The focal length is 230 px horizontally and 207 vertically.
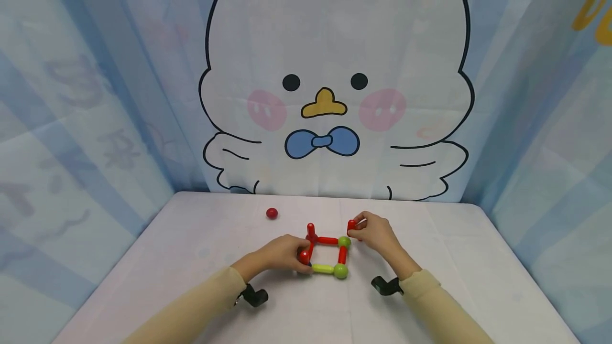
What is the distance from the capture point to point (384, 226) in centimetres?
49.4

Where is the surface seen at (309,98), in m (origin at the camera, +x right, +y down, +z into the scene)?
(0.012, -0.208, 0.576)

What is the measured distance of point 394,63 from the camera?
514 millimetres

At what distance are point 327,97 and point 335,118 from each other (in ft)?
0.220

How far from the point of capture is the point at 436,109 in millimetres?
565

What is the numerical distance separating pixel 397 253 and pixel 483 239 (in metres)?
0.358

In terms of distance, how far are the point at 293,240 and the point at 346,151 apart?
319 mm

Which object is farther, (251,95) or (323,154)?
(323,154)

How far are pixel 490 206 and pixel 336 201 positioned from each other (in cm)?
46.3

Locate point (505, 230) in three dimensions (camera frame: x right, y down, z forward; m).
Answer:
(0.541, 0.168, 0.624)

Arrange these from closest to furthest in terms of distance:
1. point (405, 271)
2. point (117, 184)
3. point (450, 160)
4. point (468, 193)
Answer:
point (405, 271) → point (117, 184) → point (450, 160) → point (468, 193)

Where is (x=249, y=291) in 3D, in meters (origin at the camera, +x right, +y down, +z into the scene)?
(-0.107, 0.255, 0.454)

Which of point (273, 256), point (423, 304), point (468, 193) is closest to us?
point (423, 304)

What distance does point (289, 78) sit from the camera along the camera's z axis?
533 millimetres

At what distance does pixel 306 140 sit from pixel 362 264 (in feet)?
1.267

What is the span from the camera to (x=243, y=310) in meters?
0.487

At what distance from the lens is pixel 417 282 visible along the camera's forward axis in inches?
15.52

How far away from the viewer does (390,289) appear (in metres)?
0.443

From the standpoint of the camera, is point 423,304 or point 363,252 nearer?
point 423,304

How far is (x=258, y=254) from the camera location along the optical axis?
0.472 m

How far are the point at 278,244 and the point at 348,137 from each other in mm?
365

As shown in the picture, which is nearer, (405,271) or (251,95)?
(405,271)

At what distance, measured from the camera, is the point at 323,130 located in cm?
65.1
